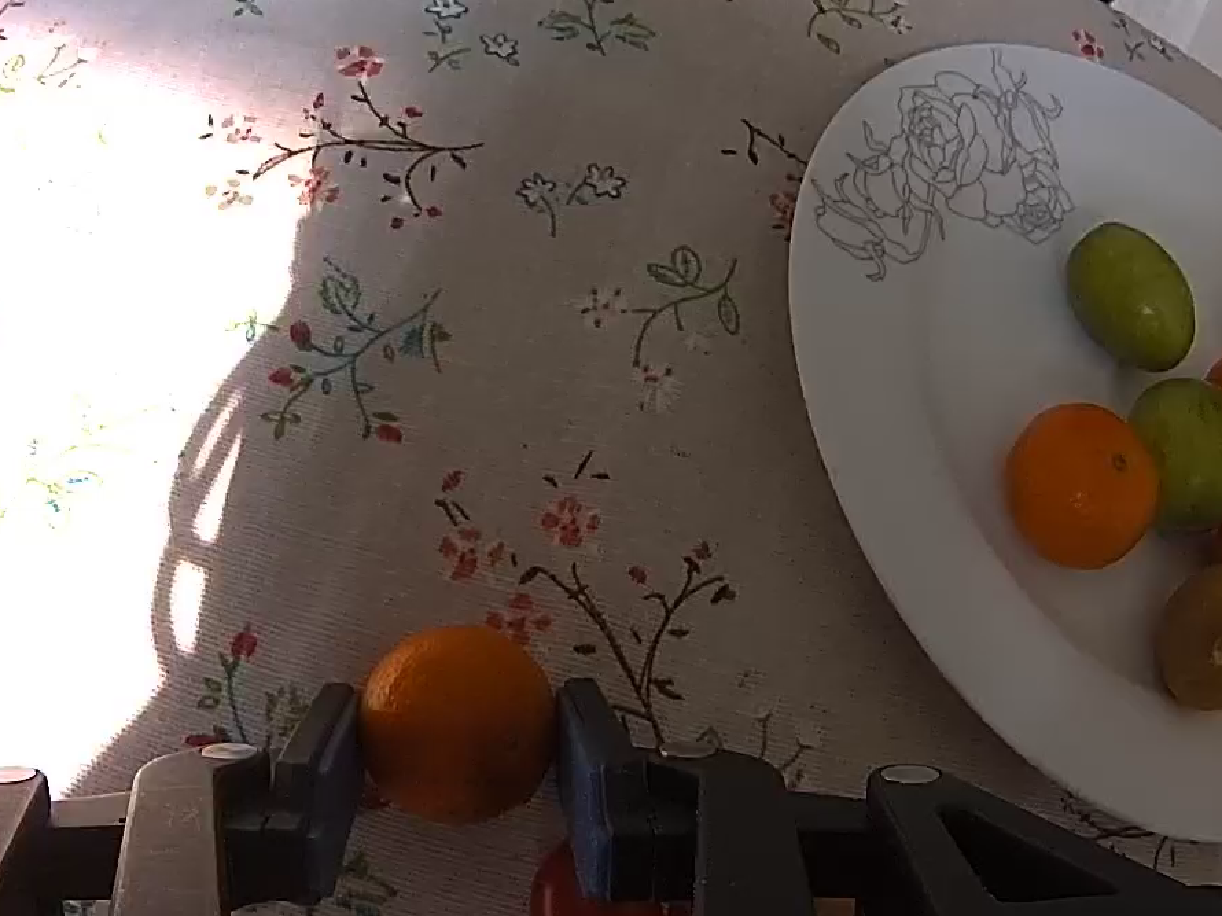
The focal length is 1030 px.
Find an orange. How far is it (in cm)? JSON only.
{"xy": [460, 721], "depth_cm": 14.0}
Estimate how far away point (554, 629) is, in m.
0.18
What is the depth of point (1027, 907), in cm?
6.6
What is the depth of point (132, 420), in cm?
19.0
